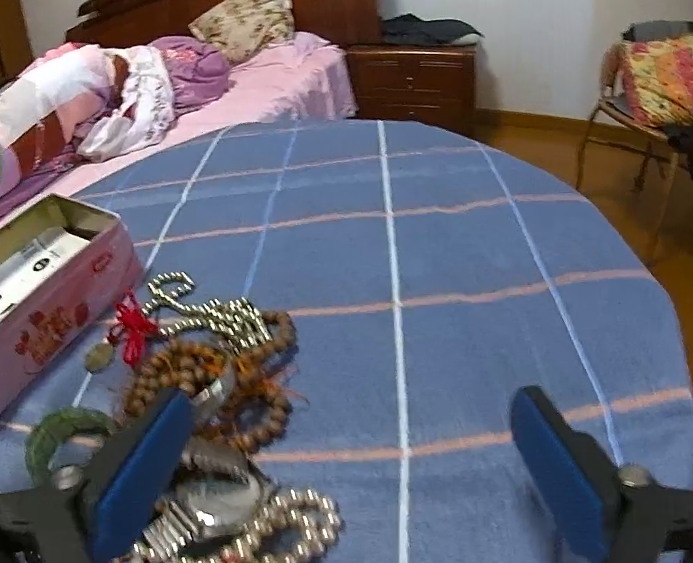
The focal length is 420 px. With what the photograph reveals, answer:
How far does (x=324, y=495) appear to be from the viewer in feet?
0.51

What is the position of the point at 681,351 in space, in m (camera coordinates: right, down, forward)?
(0.187, 0.040, 0.173)

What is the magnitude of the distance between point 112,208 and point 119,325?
184 millimetres

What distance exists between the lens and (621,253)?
0.23 metres

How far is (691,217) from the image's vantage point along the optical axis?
3.963 ft

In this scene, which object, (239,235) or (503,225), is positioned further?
(239,235)

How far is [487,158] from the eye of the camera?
34.1 cm

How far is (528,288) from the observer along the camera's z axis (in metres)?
0.22

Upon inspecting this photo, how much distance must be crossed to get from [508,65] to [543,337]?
78.16 inches

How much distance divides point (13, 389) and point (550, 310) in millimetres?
338

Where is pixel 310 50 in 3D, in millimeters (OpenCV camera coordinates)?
(-150, -965, 1538)

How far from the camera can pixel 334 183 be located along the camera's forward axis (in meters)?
0.34

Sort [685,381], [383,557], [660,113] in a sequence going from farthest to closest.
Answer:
[660,113]
[685,381]
[383,557]

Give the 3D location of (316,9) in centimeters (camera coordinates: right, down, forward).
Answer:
(-13.5, -120.2, 154.9)

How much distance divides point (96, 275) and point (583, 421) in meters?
0.30

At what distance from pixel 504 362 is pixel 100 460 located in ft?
0.57

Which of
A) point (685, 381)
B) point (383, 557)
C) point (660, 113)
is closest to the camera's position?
point (383, 557)

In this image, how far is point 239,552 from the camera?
0.13 metres

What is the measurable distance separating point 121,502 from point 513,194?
30.7cm

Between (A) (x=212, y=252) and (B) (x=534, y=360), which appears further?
(A) (x=212, y=252)

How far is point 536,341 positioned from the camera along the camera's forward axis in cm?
19.5

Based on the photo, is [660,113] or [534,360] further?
[660,113]

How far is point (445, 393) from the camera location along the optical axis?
0.605ft
